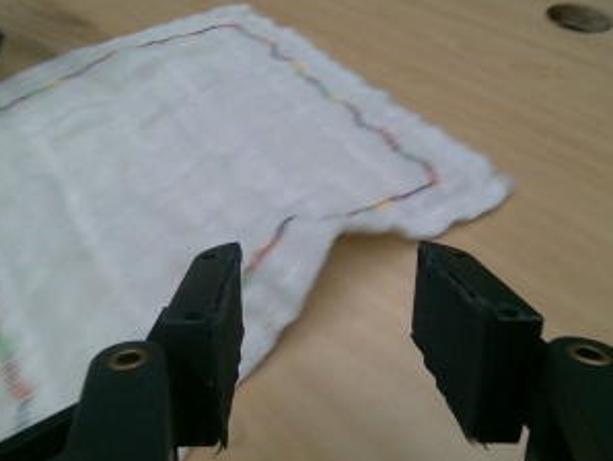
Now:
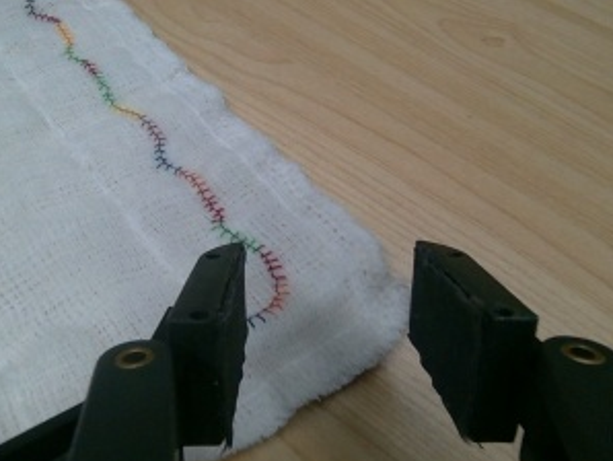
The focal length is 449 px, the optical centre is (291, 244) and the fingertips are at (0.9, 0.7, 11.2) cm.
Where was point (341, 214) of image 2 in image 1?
[466, 148]
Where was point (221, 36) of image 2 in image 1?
[380, 70]
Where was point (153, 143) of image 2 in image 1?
[354, 115]
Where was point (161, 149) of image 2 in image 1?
[359, 117]
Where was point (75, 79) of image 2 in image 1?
[306, 85]
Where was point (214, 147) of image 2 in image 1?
[389, 117]
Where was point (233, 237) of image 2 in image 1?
[405, 156]
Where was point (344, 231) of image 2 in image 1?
[469, 154]
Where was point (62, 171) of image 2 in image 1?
[308, 125]
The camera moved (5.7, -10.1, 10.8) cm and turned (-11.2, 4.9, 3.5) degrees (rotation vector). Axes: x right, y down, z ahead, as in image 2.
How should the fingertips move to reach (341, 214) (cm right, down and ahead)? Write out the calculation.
In image 1: (466, 148)
Lens distortion: small
With the camera's turn undone = (466, 148) rotated by (11.2, -4.9, -3.5) degrees = (424, 45)
Shift in y = 45 − 214 = -169 px
Pixels from centre = 45 − 244 = -199 px
Depth = (focal length × move down − pixels from centre × move ahead) ÷ shift = (449 × (-10.1) − (-199) × 10.8) ÷ (-169) = (-4534.9 − (-2149.2)) ÷ (-169) = -2385.7 ÷ (-169) = 14.1 cm
Right of the camera = (x − centre x) × depth ÷ focal length = (341 − 291) × 14.1 ÷ 449 = 1.6 cm
Down from the camera = (y − centre y) × depth ÷ focal length = (214 − 244) × 14.1 ÷ 449 = -0.9 cm
From the fingertips = (right, down, depth) − fingertips = (1.6, -0.9, 14.1) − (0.9, 0.7, 11.2) = (0.7, -1.6, 2.9) cm
Between the fingers? no
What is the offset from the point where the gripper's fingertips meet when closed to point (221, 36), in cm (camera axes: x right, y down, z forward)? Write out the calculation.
In image 1: (380, 70)
Lens distortion: small
With the camera's turn undone = (380, 70) rotated by (11.2, -4.9, -3.5) degrees = (333, -42)
Shift in x = 333 − 221 = 112 px
Pixels from centre = 333 − 291 = 42 px
Depth = (focal length × move right − pixels from centre × move ahead) ÷ shift = (449 × 5.7 − 42 × 10.8) ÷ 112 = (2559.3 − 453.6) ÷ 112 = 2105.7 ÷ 112 = 18.8 cm
Right of the camera = (x − centre x) × depth ÷ focal length = (221 − 291) × 18.8 ÷ 449 = -2.9 cm
Down from the camera = (y − centre y) × depth ÷ focal length = (36 − 244) × 18.8 ÷ 449 = -8.7 cm
From the fingertips = (right, down, depth) − fingertips = (-2.9, -8.7, 18.8) − (0.9, 0.7, 11.2) = (-3.8, -9.4, 7.6) cm
Between the fingers? no
